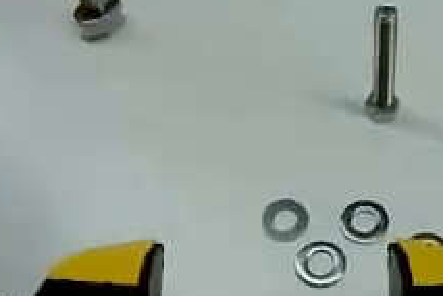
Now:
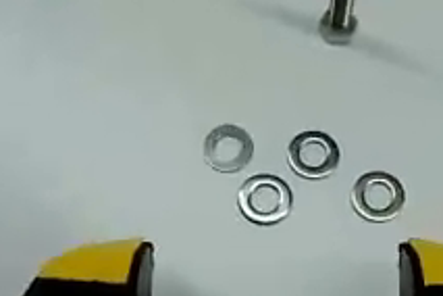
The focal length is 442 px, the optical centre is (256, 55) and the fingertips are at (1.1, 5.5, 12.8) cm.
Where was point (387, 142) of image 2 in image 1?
[433, 203]
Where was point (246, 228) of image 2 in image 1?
[303, 290]
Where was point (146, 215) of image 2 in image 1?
[208, 280]
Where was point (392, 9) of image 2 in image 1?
[429, 83]
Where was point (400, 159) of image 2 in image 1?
out of view
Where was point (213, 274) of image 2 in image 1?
out of view
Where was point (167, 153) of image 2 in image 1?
[227, 224]
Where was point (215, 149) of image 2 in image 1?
[273, 221]
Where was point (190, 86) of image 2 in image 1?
[246, 166]
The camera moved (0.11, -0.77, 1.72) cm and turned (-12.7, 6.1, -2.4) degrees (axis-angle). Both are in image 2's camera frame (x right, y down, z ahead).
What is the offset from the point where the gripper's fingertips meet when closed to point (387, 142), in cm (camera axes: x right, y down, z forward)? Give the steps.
Same point in image 1: (433, 203)
Lens distortion: too large to triangulate
Depth by eye ≈ 16.5 cm
Right of the camera ≈ 5.1 cm
Down from the camera ≈ 3.4 cm
From the fingertips = (right, down, depth) - fingertips = (5.1, 3.4, 16.5) - (1.1, 5.5, 12.8) = (4.0, -2.1, 3.7) cm
Between the fingers? no
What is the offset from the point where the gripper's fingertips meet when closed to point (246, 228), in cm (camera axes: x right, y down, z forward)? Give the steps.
Same point in image 1: (303, 290)
Lens distortion: too large to triangulate
Depth by eye ≈ 14.9 cm
Right of the camera ≈ -0.4 cm
Down from the camera ≈ 6.2 cm
From the fingertips = (right, down, depth) - fingertips = (-0.4, 6.2, 14.9) - (1.1, 5.5, 12.8) = (-1.5, 0.7, 2.1) cm
Between the fingers? no
